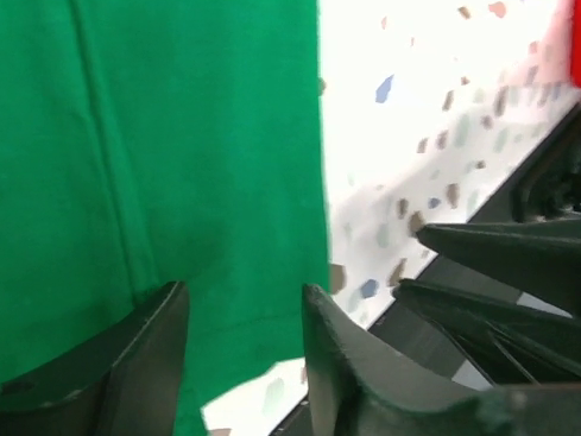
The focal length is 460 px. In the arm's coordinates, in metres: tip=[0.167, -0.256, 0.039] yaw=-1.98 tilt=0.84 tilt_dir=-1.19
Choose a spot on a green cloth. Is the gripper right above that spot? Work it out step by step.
Green cloth: at (101, 109)
Going straight down, the gripper lands at: (197, 263)
Gap right in the image ≈ -0.031 m
Gap up in the image ≈ 0.055 m
Image right, in the arm's axes = (cos(yaw), sin(yaw)) = (cos(-1.98), sin(-1.98)) = (-0.398, -0.917)
Image up, in the arm's axes = (-sin(yaw), cos(yaw)) = (0.917, -0.398)
Move = gap right × image right + gap up × image up = -0.031 × (-0.398, -0.917) + 0.055 × (0.917, -0.398) = (0.063, 0.007) m
Target = tip + move = (0.167, -0.256) + (0.063, 0.007) = (0.230, -0.249) m
Distance to move = √(0.063² + 0.007²) = 0.063 m
Lined up (within 0.02 m)? 0.063 ≥ 0.02, so no
